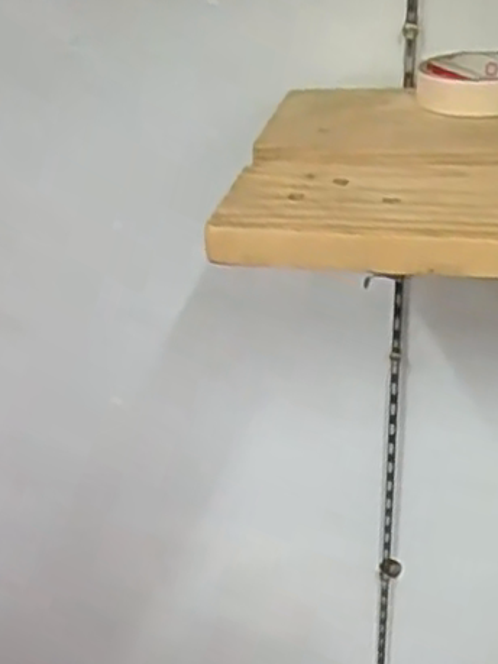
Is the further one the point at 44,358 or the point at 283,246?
the point at 44,358

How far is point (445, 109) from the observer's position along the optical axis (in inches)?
24.48

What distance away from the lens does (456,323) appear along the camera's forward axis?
0.874 metres

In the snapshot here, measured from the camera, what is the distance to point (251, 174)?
20.76 inches

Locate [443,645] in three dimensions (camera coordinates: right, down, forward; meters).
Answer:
(0.255, 0.412, 1.096)

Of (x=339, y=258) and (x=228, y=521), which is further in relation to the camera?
(x=228, y=521)

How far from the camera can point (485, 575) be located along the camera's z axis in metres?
1.055

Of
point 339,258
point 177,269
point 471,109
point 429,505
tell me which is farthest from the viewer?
point 429,505

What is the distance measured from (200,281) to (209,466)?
312mm

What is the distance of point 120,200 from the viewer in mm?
881

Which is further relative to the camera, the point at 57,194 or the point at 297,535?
the point at 297,535

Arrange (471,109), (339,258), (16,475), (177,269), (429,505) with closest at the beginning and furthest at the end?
(339,258)
(471,109)
(177,269)
(429,505)
(16,475)

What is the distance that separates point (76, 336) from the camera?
1.004 meters

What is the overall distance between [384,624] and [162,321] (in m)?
0.465

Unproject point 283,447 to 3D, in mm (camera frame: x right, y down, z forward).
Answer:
(42, 143, 1037)

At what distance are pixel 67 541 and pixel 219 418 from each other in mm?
340

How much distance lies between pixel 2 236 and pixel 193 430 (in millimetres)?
333

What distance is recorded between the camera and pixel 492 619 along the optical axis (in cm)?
107.9

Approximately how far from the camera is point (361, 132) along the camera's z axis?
23.79 inches

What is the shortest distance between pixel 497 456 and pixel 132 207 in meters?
0.500

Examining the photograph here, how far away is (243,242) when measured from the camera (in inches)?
18.14

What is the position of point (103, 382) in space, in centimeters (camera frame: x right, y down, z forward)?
(-17.8, 6.2, 102.0)

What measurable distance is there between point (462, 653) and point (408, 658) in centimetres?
6.9
